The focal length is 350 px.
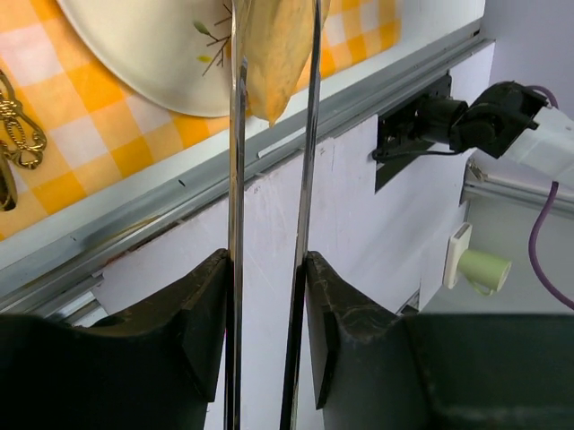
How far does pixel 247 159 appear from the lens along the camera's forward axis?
1.124 ft

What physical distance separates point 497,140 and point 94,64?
0.442m

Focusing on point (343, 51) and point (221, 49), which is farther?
point (343, 51)

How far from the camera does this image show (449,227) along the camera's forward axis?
83.0 centimetres

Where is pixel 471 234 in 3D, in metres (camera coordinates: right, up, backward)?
(0.481, -0.040, -0.880)

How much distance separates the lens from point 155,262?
0.295m

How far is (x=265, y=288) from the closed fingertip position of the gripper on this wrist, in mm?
271

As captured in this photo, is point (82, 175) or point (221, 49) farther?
point (221, 49)

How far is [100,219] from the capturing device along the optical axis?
9.96 inches

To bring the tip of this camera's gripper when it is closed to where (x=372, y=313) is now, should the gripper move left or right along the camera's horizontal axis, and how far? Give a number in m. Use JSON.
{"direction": "right", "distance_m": 0.027}

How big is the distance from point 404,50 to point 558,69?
1.198ft

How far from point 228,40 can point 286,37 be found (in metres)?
0.049

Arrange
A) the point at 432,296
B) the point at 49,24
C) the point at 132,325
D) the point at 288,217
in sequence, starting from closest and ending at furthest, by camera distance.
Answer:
the point at 132,325, the point at 49,24, the point at 288,217, the point at 432,296

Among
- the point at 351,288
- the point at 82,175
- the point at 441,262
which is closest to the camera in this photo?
the point at 351,288

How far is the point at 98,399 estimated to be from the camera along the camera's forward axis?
50mm

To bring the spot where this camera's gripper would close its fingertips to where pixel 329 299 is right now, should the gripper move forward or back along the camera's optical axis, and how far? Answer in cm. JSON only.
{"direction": "back", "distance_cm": 5.8}

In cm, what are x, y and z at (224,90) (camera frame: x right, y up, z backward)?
(-4.3, 10.0, -27.5)

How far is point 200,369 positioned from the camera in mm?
95

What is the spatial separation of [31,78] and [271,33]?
145 millimetres

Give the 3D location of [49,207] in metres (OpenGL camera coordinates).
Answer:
(-0.146, 0.007, -0.221)

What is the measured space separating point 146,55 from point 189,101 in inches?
1.66

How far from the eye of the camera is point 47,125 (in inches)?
8.11

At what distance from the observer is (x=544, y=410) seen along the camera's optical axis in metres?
0.029

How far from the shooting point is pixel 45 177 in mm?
214

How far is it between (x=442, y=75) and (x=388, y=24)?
212 millimetres

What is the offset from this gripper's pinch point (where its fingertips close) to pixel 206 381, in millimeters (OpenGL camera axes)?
(-16, -31, 46)

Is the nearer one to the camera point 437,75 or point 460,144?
point 460,144
